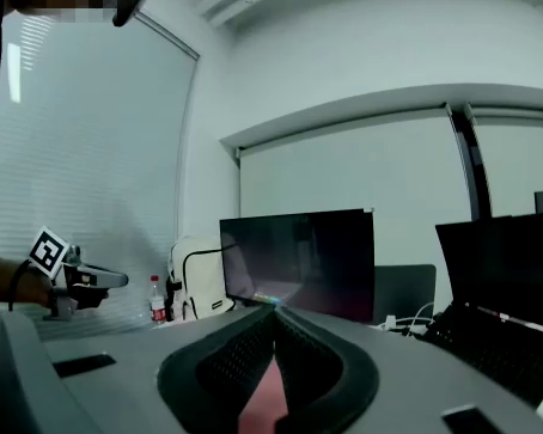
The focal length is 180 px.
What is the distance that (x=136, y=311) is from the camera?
61.9 cm

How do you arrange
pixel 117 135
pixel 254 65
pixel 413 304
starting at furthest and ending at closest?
pixel 254 65 → pixel 117 135 → pixel 413 304

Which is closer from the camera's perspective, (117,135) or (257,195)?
(117,135)

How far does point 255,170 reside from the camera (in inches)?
45.39

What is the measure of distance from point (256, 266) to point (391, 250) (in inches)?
24.48

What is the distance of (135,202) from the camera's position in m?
0.678

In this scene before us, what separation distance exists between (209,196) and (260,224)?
50.1 centimetres

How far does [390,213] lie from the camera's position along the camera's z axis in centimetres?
75.5

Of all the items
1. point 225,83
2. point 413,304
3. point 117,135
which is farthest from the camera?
point 225,83

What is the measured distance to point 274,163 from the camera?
1086 millimetres

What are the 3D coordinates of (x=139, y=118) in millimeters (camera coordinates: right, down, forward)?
(-623, -460, 682)

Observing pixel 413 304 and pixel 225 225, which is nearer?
pixel 413 304

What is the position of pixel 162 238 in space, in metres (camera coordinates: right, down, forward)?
(-0.515, 0.101, 0.777)

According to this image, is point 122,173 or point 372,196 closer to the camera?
point 122,173

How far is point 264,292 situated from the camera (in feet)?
2.239

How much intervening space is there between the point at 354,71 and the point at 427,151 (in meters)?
0.546

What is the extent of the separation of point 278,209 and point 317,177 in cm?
29.1

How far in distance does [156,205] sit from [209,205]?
1.066 feet

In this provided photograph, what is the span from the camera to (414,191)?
0.704 metres

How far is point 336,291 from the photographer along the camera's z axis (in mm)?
540

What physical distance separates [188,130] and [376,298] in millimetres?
1212

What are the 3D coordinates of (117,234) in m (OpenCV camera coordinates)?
(-0.618, 0.072, 0.602)

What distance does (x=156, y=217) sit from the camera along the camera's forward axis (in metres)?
0.759
